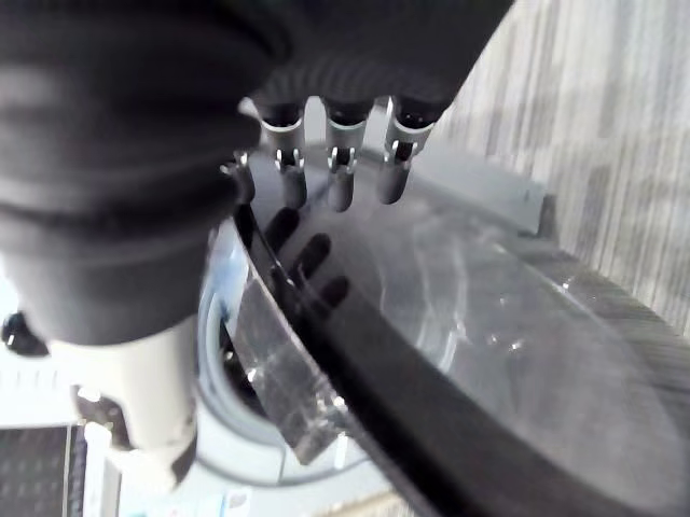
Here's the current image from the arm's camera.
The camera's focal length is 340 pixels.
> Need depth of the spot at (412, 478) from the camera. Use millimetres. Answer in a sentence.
The spot at (412, 478) appears at a camera distance of 76 millimetres.
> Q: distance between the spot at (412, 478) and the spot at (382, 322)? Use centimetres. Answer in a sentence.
A straight line from the spot at (412, 478) to the spot at (382, 322) would be 4.6 centimetres long.
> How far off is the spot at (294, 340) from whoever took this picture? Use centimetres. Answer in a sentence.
From the lens, the spot at (294, 340) is about 9.9 centimetres away.
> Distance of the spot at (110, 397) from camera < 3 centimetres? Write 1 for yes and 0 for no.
0
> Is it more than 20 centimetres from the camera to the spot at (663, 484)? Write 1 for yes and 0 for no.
0
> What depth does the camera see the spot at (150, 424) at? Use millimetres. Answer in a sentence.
From the viewpoint of this photo, the spot at (150, 424) is 87 millimetres away.
